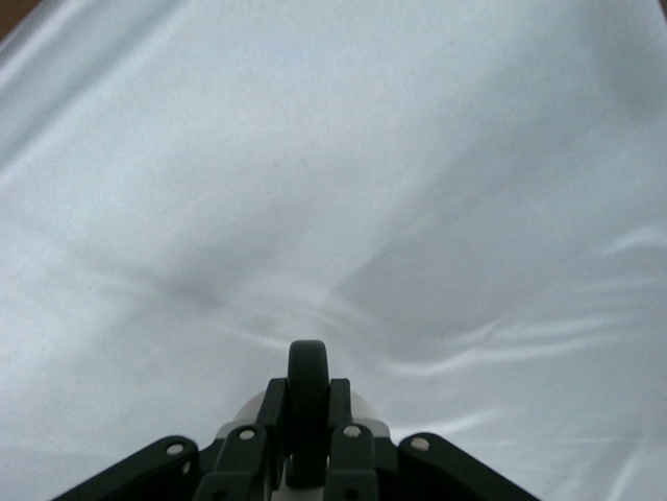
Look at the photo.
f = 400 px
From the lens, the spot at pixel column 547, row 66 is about 23.4 centimetres away.
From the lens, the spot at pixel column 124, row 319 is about 29.2 centimetres away.
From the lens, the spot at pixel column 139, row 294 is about 28.5 centimetres away.
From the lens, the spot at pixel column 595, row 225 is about 26.9 centimetres away.
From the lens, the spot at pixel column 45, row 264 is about 27.6 centimetres away.
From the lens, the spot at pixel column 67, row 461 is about 33.7 centimetres away.
